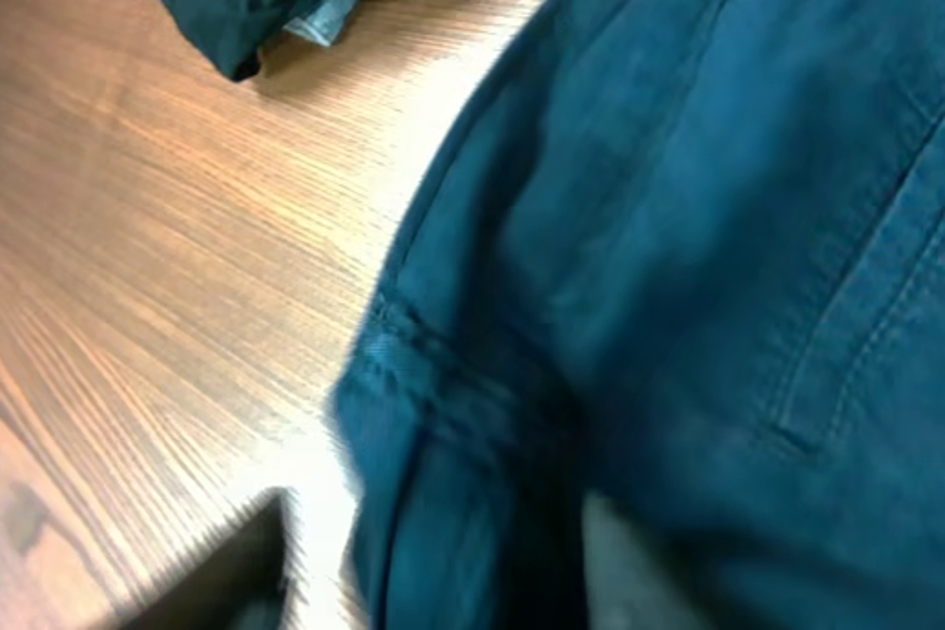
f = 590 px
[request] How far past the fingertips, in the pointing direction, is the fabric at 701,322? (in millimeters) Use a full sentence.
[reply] The forward distance from the fingertips along the gripper's axis to the fabric at 701,322 is 94 mm.
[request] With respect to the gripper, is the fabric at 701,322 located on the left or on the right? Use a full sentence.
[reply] Compared with the jaws, the fabric at 701,322 is off to the right.
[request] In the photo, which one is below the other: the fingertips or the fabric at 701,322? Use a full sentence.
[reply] The fingertips appear below the fabric at 701,322 in the photo.
